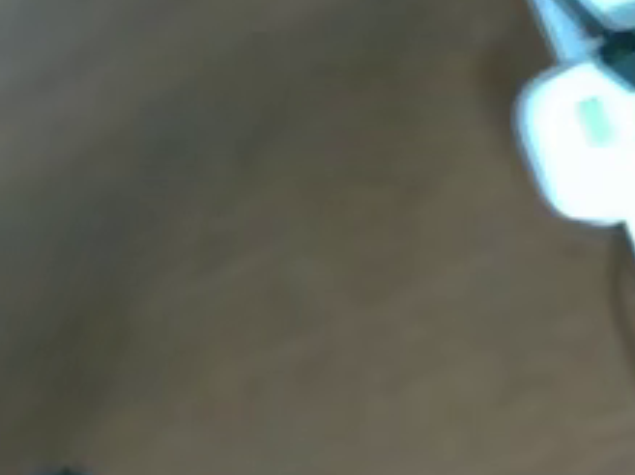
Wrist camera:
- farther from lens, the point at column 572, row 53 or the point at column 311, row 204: the point at column 311, row 204
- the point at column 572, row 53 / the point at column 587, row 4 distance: 18 mm
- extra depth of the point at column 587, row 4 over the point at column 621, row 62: 41 mm
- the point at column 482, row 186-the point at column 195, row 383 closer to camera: the point at column 482, row 186
